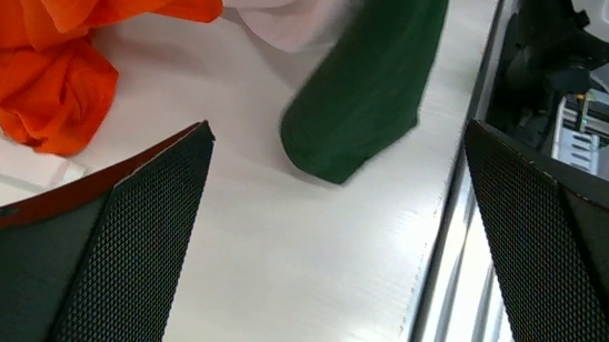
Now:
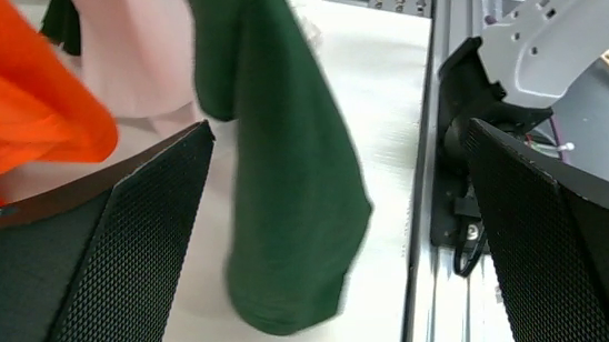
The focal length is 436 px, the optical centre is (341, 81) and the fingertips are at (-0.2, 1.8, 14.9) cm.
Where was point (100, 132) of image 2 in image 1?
out of view
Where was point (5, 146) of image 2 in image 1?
out of view
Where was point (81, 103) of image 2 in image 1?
out of view
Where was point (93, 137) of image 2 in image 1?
out of view
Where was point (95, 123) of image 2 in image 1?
out of view
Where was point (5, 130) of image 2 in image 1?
out of view
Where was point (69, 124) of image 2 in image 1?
out of view
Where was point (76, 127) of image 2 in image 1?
out of view
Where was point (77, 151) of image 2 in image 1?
[190, 9]
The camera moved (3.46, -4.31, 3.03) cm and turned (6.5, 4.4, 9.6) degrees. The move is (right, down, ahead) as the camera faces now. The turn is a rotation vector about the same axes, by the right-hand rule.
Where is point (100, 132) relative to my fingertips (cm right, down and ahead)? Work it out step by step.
Match in image 1: out of view, so can't triangulate
Depth ≈ 29.2 cm
Right of the camera ≈ -16.3 cm
Down from the camera ≈ 3.5 cm
Offset = (right, down, depth) − fingertips = (-16.3, 3.5, 29.2) − (-0.2, 1.8, 14.9) = (-16.1, 1.7, 14.3) cm
Between the fingers? no
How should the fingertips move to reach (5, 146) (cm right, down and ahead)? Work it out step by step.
Match in image 1: out of view, so can't triangulate
Depth ≈ 27.1 cm
Right of the camera ≈ -21.2 cm
Down from the camera ≈ 4.1 cm
Offset = (right, down, depth) − fingertips = (-21.2, 4.1, 27.1) − (-0.2, 1.8, 14.9) = (-21.0, 2.3, 12.2) cm
Between the fingers? no
